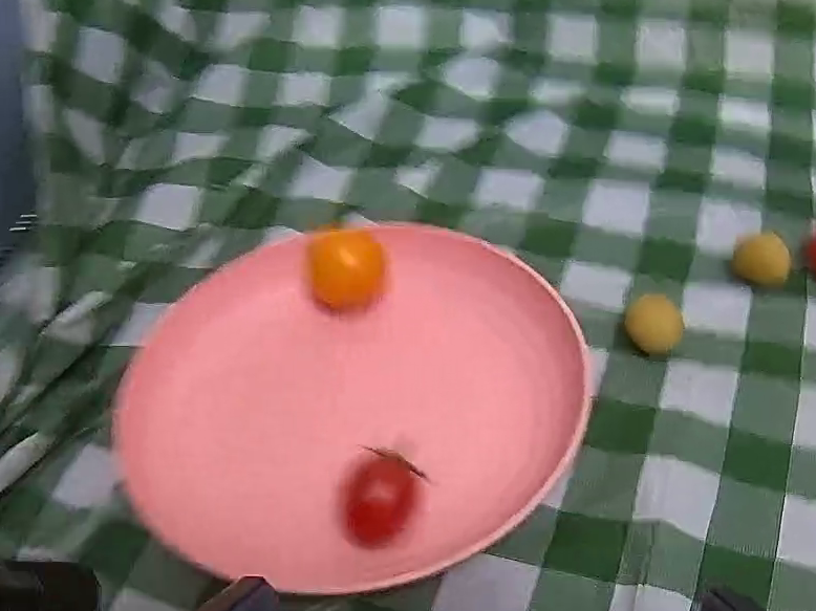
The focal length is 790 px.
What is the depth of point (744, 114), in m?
0.455
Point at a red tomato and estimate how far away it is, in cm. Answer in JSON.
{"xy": [379, 499], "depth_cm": 27.8}
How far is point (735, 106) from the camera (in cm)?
45.8
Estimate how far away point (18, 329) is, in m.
0.350
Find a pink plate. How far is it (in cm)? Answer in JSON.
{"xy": [250, 404], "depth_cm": 33.3}
